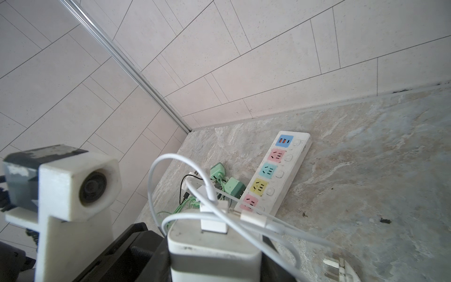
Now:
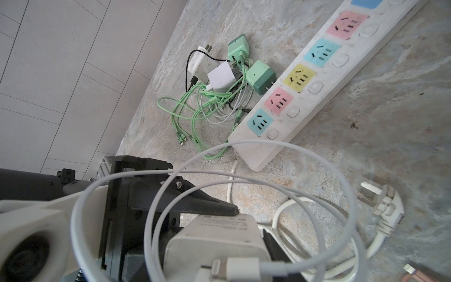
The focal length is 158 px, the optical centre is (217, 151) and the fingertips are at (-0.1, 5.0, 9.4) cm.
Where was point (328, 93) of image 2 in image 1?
[279, 194]
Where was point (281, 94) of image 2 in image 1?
[249, 198]
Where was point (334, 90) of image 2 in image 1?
[282, 192]
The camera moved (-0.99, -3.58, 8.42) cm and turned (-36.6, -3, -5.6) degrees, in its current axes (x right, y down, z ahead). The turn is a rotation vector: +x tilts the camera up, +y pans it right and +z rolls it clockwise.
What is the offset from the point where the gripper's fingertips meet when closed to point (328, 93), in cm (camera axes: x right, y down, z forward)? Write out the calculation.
In image 1: (279, 194)
Lens distortion: small
Without the rotation = (279, 194) rotated by (36.6, 3, 5.6) degrees = (291, 96)
Disparity in x = 291 − 328 = -37 px
Pixels from centre = 291 − 217 = 74 px
Depth = (focal length × move right − pixels from centre × move ahead) / disparity = (158 × (-0.99) − 74 × 8.42) / (-37) = (-156.42 − 623.08) / (-37) = -779.5 / (-37) = 21.1 cm
Right of the camera ≈ 14.9 cm
Down from the camera ≈ -7.2 cm
From the fingertips = (right, down, depth) − fingertips = (14.9, -7.2, 21.1) − (-0.1, 5.0, 9.4) = (15.0, -12.2, 11.7) cm
Would the fingertips close on that exact spot? no
